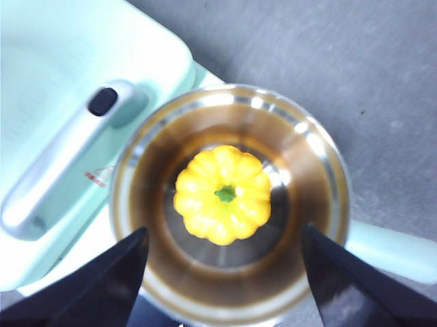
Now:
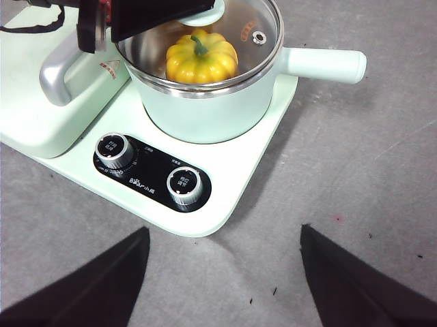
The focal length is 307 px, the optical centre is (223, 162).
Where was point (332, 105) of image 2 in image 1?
[374, 215]
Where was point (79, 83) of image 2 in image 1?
[57, 205]
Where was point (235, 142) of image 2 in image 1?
hidden
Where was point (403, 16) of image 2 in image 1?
out of view
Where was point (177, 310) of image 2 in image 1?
out of view
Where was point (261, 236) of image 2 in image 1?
out of view
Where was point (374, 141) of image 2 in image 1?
hidden
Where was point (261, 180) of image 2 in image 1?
hidden
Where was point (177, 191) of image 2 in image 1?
out of view
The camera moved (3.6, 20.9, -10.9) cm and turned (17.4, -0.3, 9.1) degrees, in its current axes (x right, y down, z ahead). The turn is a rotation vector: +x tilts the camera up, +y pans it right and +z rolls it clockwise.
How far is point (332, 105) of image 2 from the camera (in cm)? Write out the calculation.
Same point in image 1: (374, 215)
Lens distortion: small
Corrected for the turn = (374, 215) rotated by (-17.4, 0.3, -9.1) degrees = (405, 291)
Shift in y = 291 - 105 = 186 px
Pixels from centre = 291 - 162 = 129 px
Depth = (focal length * move down - pixels from centre * move ahead) / shift = (307 * 20.9 - 129 * (-10.9)) / 186 = (6416.3 - (-1406.1)) / 186 = 7822.4 / 186 = 42.1 cm
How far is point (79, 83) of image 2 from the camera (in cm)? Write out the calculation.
Same point in image 1: (57, 205)
Lens distortion: small
Corrected for the turn = (57, 205) rotated by (-17.4, 0.3, -9.1) degrees = (59, 337)
Shift in y = 337 - 83 = 254 px
Pixels from centre = 337 - 162 = 175 px
Depth = (focal length * move down - pixels from centre * move ahead) / shift = (307 * 20.9 - 175 * (-10.9)) / 254 = (6416.3 - (-1907.5)) / 254 = 8323.8 / 254 = 32.8 cm
